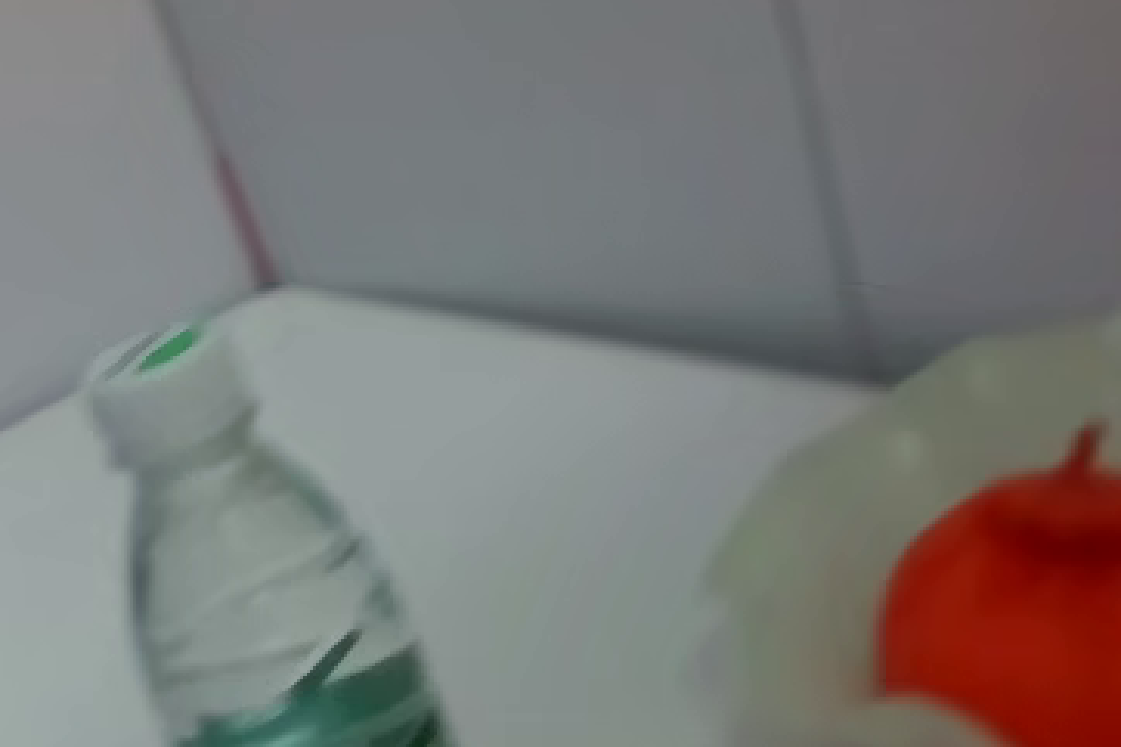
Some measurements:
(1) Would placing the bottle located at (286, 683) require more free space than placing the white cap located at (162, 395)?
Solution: Yes
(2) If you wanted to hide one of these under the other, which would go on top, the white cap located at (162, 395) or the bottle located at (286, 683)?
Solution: The bottle
